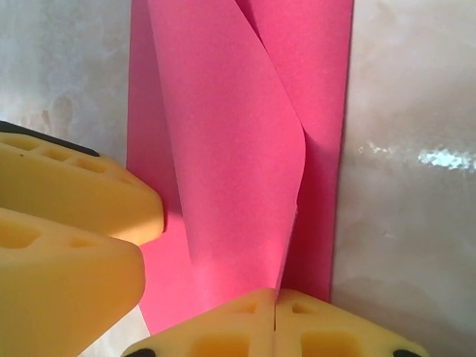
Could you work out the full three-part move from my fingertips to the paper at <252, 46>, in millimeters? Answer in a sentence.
The three-part move needed to put the fingertips on the paper at <252, 46> is 6 mm to the left, 57 mm up and 33 mm forward.

